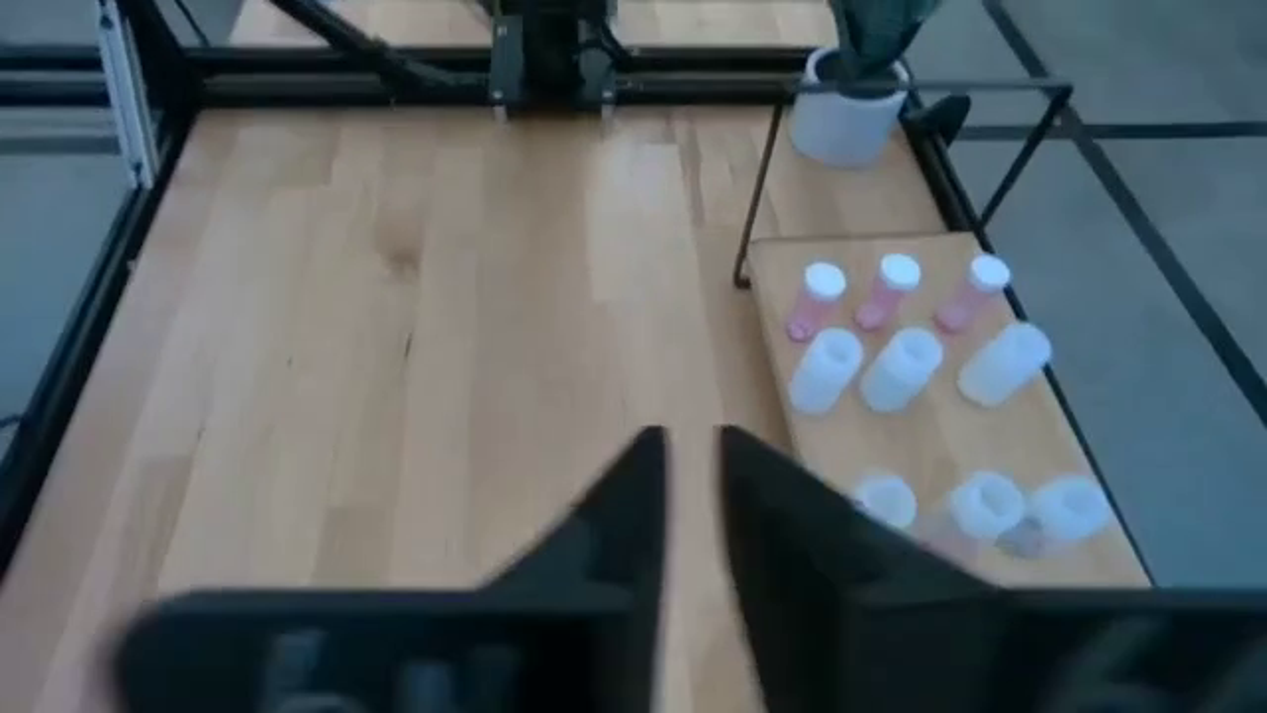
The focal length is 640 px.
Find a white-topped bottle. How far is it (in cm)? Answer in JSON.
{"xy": [828, 365], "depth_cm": 39.4}
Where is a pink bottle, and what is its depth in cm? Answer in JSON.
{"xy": [895, 284], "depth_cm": 43.0}
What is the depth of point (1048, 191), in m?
1.945
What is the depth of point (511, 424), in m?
0.474
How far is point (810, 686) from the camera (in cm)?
6.8
